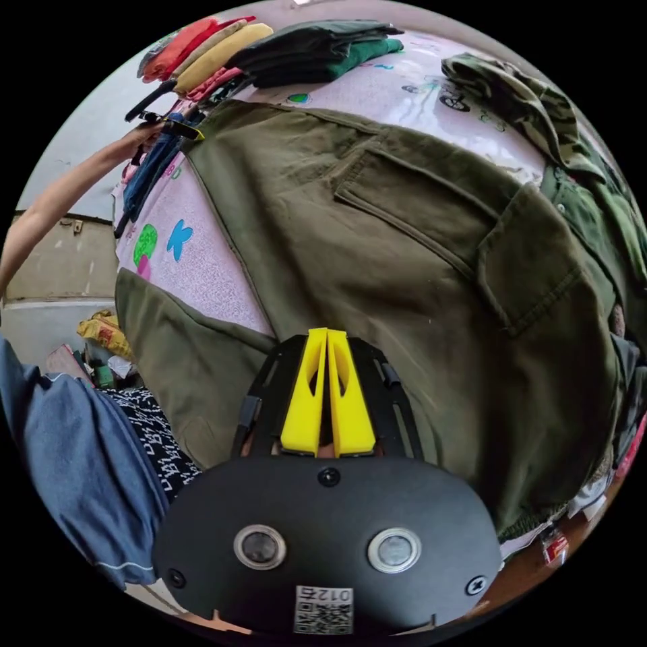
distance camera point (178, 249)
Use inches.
Around 13.6 in.

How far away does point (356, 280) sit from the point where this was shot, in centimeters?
Around 20.1 cm.

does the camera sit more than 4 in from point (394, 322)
Yes.

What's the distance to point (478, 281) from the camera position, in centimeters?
Around 15.4 cm.

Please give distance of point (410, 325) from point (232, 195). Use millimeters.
Around 356 mm.

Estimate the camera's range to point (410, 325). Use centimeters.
Around 19.8 cm.

